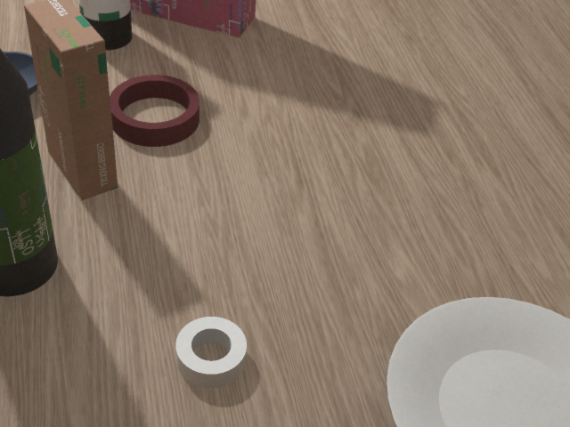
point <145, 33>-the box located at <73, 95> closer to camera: the box located at <73, 95>
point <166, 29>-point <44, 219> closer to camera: point <44, 219>
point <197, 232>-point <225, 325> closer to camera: point <225, 325>
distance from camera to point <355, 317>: 0.701 metres
